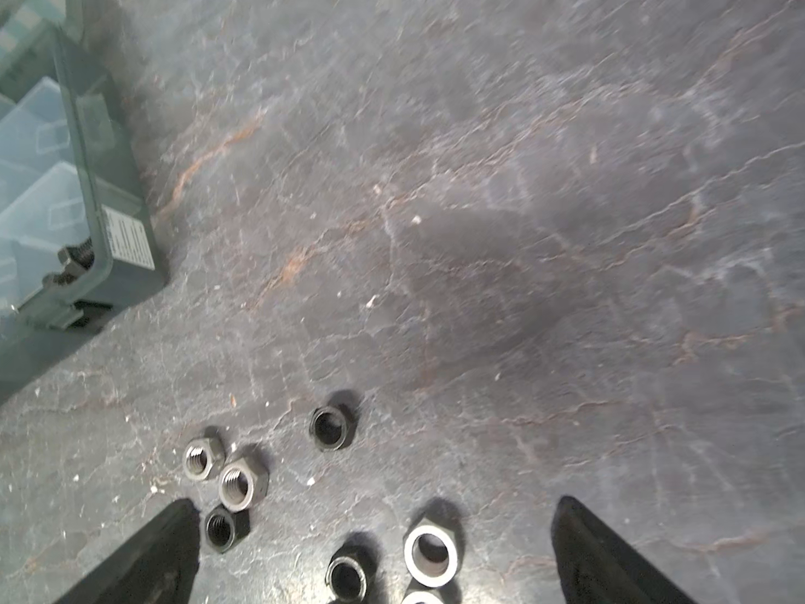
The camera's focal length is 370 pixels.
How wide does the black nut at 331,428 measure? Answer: About 2.4 centimetres across.
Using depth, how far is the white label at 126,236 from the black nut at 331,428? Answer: Around 16.8 centimetres.
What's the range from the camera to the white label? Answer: 22.7 centimetres or so.
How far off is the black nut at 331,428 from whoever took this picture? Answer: That's 19.0 centimetres.
